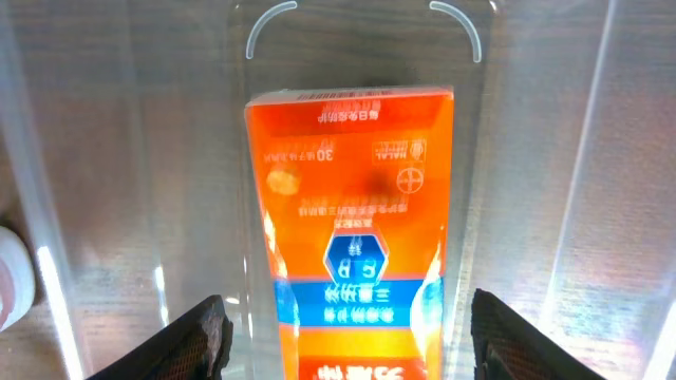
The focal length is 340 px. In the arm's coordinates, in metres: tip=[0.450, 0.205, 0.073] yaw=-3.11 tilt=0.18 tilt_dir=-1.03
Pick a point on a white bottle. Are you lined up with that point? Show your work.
White bottle: at (17, 279)
Going straight down, the gripper lands at: (350, 215)
Error right in the image ≈ -0.183 m
Error up in the image ≈ -0.040 m
Image right, in the arm's axes = (cos(yaw), sin(yaw)) = (cos(-3.11), sin(-3.11)) = (-1.000, -0.032)
Image up, in the arm's axes = (-sin(yaw), cos(yaw)) = (0.032, -1.000)
Move = error right × image right + error up × image up = -0.183 × (-1.000, -0.032) + (-0.040) × (0.032, -1.000) = (0.182, 0.046) m
Goal = tip + move = (0.450, 0.205) + (0.182, 0.046) = (0.632, 0.251) m
Distance to move = √(0.182² + 0.046²) = 0.188 m
Lined up (within 0.02 m)? 0.188 ≥ 0.02, so no
